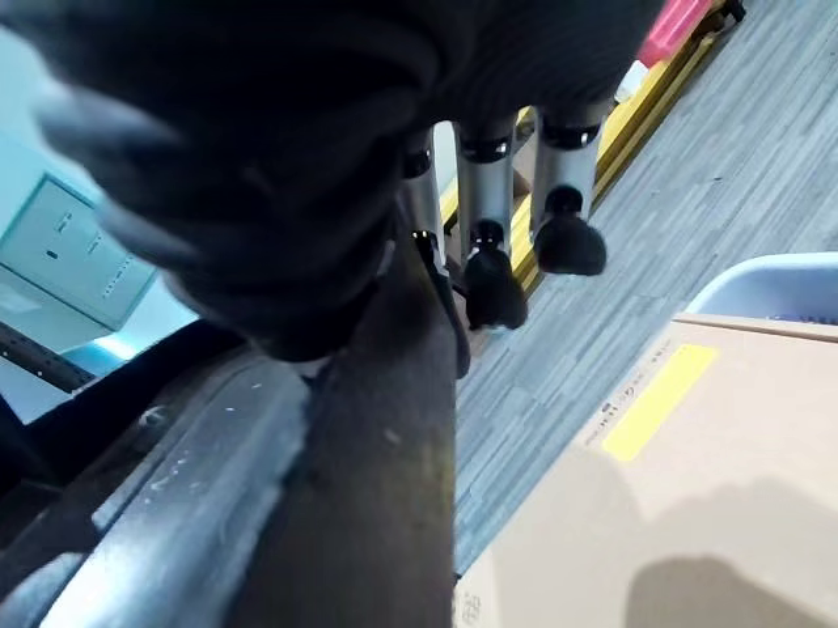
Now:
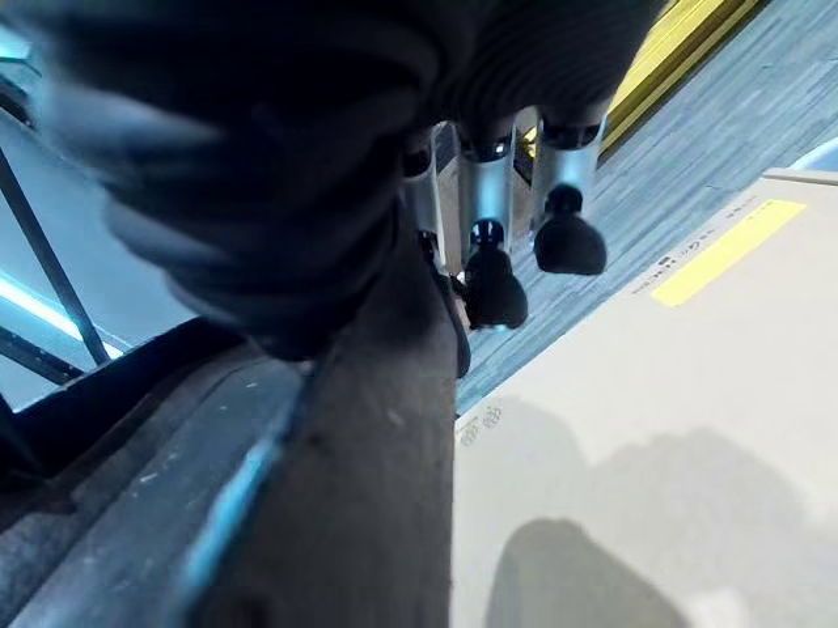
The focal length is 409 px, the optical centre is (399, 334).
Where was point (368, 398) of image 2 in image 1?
on the gripper
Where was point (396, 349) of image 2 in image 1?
on the gripper
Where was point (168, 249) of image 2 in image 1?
on the gripper
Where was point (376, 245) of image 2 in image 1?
on the gripper
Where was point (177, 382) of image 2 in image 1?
on the gripper
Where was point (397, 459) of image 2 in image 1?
on the gripper
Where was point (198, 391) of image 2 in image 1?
on the gripper
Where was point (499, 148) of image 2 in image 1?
on the gripper
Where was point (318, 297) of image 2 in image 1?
on the gripper
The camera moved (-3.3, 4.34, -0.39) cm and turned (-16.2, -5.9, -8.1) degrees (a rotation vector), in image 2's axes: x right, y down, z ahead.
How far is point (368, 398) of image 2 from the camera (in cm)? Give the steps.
Match in image 1: it moves with the camera, so can't triangulate
Depth by eye ≈ 6.2 cm
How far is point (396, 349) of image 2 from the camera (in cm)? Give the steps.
Match in image 1: it moves with the camera, so can't triangulate
Depth by eye ≈ 7.0 cm
